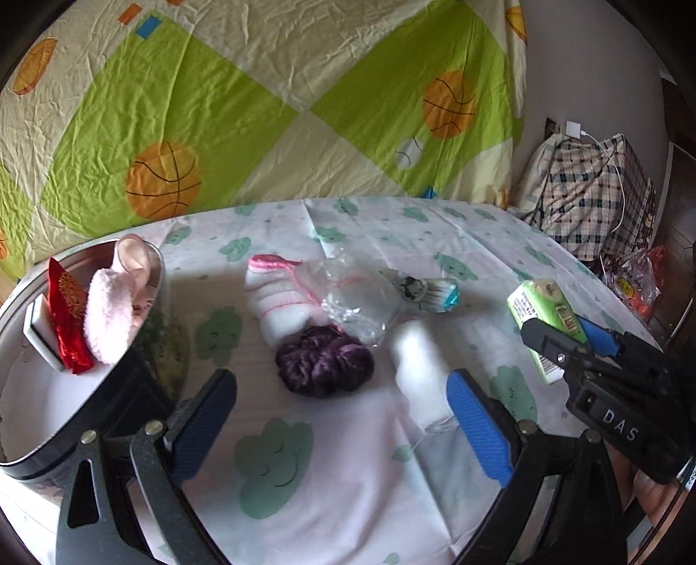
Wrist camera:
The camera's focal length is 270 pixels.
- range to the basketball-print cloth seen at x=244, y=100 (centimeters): 30.7
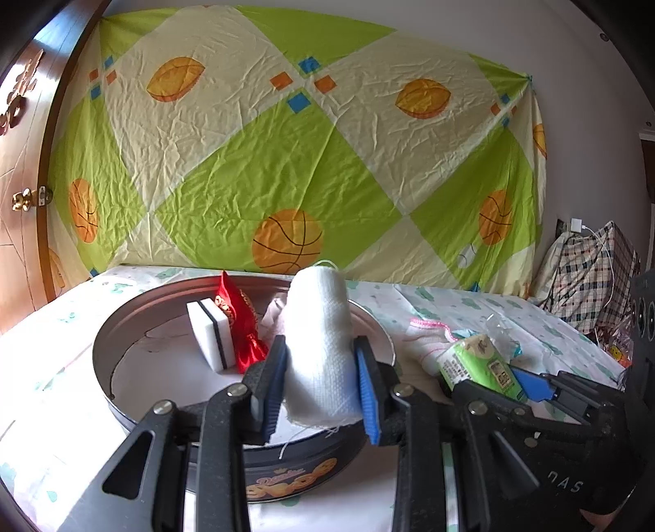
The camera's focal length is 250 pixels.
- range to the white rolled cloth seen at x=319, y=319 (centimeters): 11.1
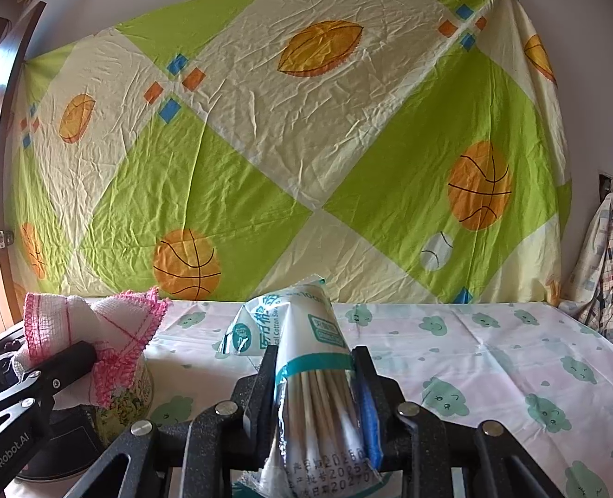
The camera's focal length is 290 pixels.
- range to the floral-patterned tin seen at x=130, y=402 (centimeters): 19.6
